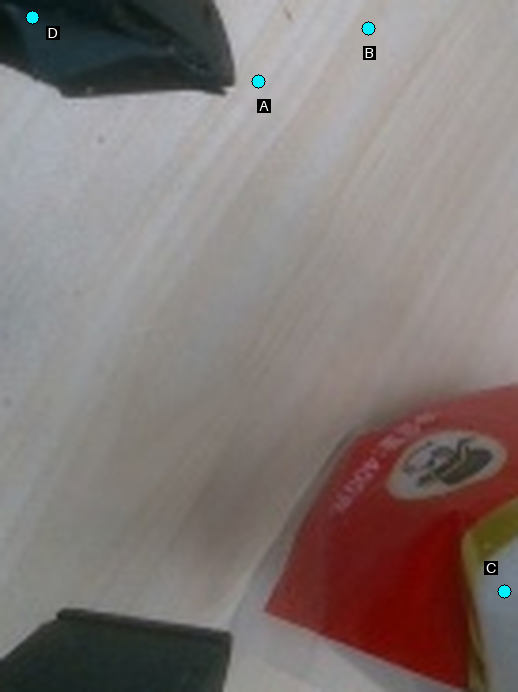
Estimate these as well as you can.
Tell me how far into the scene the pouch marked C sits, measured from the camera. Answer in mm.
approx. 127 mm

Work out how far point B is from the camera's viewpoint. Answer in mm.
approx. 176 mm

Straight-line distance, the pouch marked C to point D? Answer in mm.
approx. 104 mm

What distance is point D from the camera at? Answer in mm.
approx. 66 mm

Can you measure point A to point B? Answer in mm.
approx. 33 mm

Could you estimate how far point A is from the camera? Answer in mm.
approx. 161 mm

